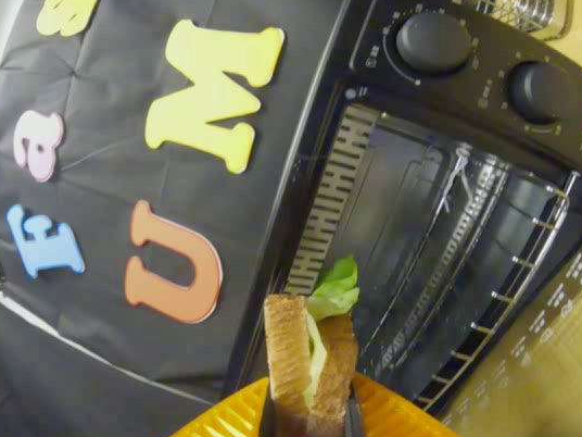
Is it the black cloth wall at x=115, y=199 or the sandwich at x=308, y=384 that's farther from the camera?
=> The black cloth wall.
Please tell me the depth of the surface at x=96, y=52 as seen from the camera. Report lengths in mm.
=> Roughly 770 millimeters.
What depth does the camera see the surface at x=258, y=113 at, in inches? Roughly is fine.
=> Roughly 26 inches.
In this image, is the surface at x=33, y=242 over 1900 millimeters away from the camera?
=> No.
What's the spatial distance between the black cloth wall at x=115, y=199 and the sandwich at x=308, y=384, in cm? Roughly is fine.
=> Roughly 88 centimeters.
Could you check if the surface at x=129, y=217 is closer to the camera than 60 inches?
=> Yes.
